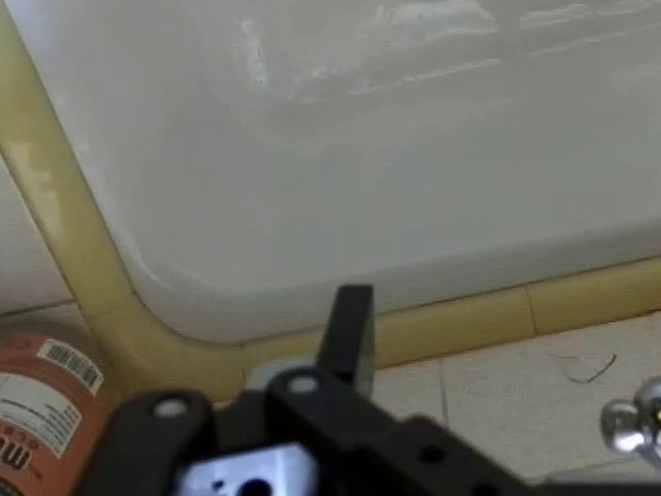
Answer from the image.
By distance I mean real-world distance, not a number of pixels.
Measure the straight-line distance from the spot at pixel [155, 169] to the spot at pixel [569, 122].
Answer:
~23.4cm
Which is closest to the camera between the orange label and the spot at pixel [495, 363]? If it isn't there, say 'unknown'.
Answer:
the orange label
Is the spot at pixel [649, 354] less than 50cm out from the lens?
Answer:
yep
